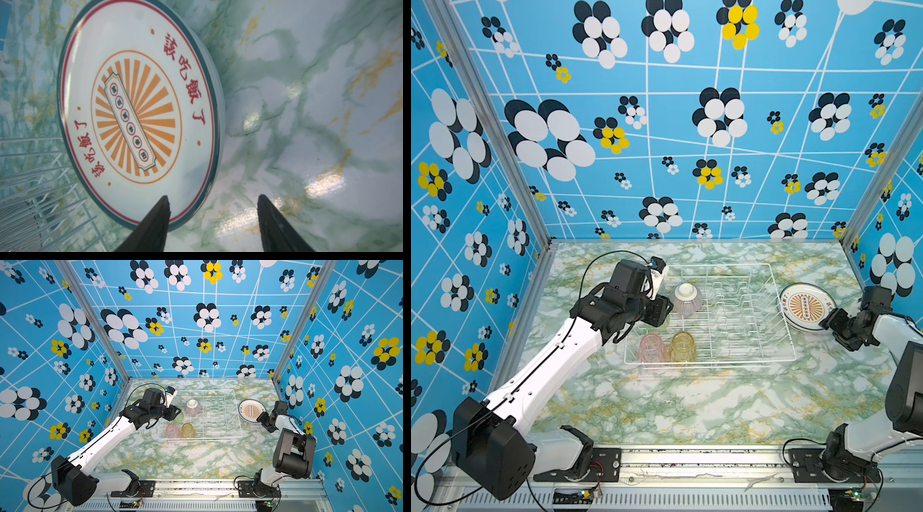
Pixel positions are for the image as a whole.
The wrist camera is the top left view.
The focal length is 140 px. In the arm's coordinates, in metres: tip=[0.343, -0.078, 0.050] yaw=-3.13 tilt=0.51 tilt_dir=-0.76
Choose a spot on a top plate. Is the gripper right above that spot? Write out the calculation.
Top plate: at (134, 109)
Where the gripper would land: (227, 174)
Error right in the image ≈ -0.077 m
Error up in the image ≈ 0.057 m
Image right, in the arm's axes = (cos(yaw), sin(yaw)) = (cos(-3.13), sin(-3.13)) = (-1.000, -0.012)
Image up, in the arm's axes = (-sin(yaw), cos(yaw)) = (0.012, -1.000)
Move = error right * image right + error up * image up = -0.077 * (-1.000, -0.012) + 0.057 * (0.012, -1.000) = (0.078, -0.056) m
Target = tip + move = (0.343, -0.078) + (0.078, -0.056) = (0.421, -0.134) m
Length of the move = sqrt(0.078^2 + (-0.056)^2) = 0.096 m
Lined up (within 0.02 m)? 0.096 >= 0.02, so no
